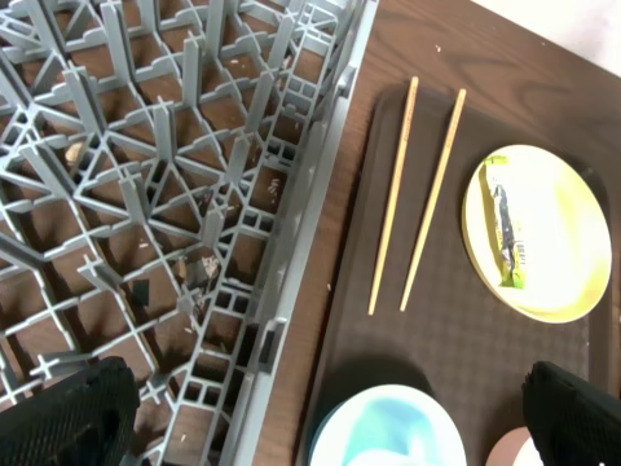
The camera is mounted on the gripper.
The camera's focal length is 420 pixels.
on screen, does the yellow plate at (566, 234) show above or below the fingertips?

above

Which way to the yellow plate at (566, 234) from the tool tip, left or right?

right

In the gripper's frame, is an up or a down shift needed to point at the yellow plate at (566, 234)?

down

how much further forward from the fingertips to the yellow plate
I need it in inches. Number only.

13.2

